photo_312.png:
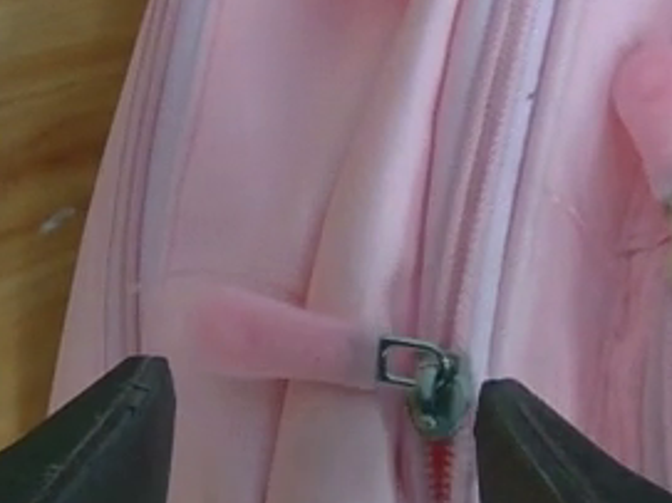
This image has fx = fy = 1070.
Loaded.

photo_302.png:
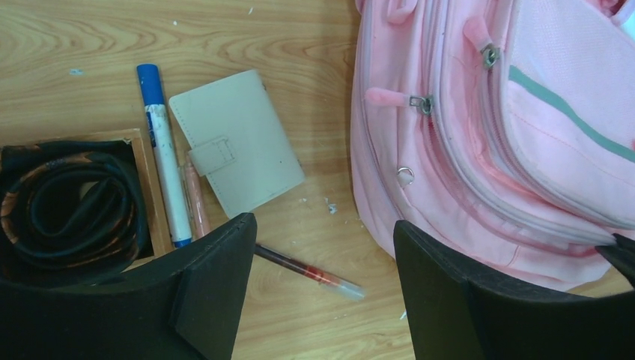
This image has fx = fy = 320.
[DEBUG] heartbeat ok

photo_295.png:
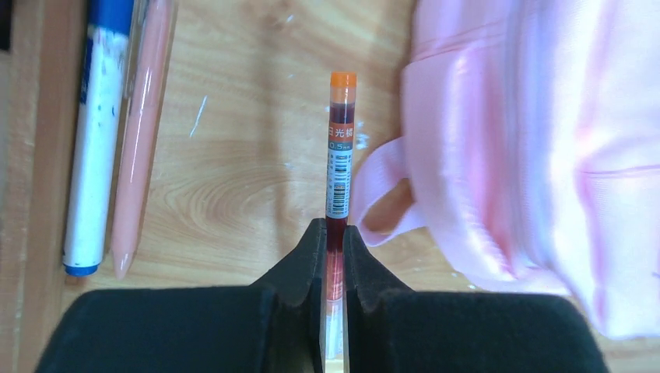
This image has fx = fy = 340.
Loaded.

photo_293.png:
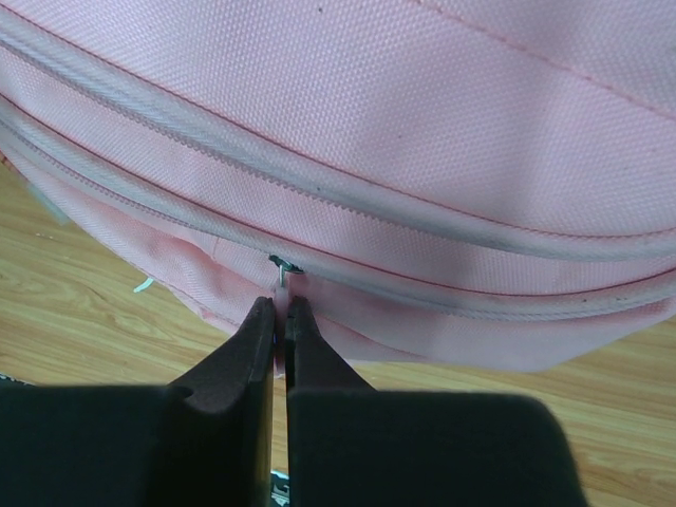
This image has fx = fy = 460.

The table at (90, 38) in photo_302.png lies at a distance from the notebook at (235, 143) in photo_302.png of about 13.3 cm.
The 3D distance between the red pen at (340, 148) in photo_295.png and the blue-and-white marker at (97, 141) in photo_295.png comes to 10.9 cm.
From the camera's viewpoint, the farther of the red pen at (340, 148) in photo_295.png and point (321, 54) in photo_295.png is point (321, 54) in photo_295.png.
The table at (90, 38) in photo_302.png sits 24.3 cm from the camera.
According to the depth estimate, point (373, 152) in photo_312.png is 15.8 cm from the camera.
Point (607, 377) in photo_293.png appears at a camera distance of 23.1 cm.
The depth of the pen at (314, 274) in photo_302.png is 29.7 cm.
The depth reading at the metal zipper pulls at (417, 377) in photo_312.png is 14.8 cm.
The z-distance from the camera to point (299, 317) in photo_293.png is 12.2 cm.
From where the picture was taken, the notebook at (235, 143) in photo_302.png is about 26.0 cm away.
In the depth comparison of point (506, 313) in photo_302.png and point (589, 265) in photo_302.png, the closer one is point (506, 313) in photo_302.png.
